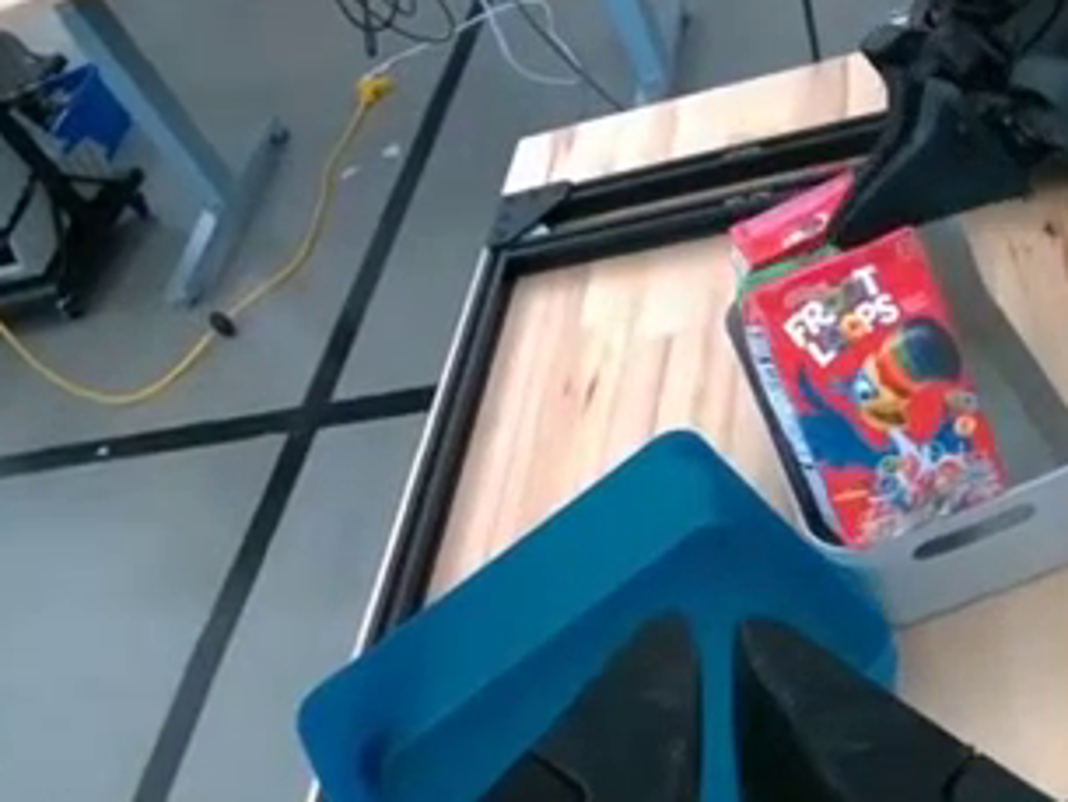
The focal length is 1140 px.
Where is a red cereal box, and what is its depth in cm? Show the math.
Pixel: (849, 323)
Edges: (819, 256), (924, 520)
Size in pixels = sqrt((924 - 819)^2 + (520 - 256)^2) = 284 px
True size ≈ 11.9 cm
Distance = focal length * true size / size in pixels = 1140 * 11.9 / 284 = 47.8 cm
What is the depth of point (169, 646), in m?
2.04
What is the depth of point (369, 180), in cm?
286.4
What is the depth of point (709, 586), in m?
0.61
